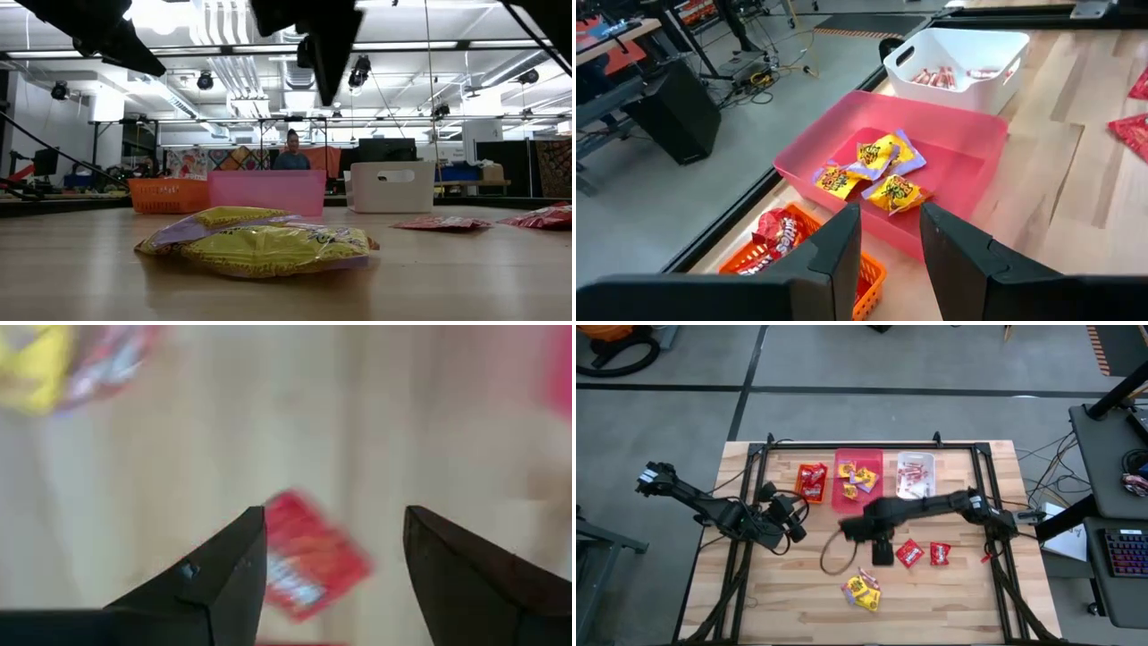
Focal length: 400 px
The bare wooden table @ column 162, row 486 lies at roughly 0.253 metres from the camera.
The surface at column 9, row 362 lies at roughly 0.208 metres from the camera.
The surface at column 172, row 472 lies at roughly 0.249 metres from the camera.
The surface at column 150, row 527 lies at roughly 0.266 metres from the camera.
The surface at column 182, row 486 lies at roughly 0.253 metres from the camera.
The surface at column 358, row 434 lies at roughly 0.237 metres from the camera.
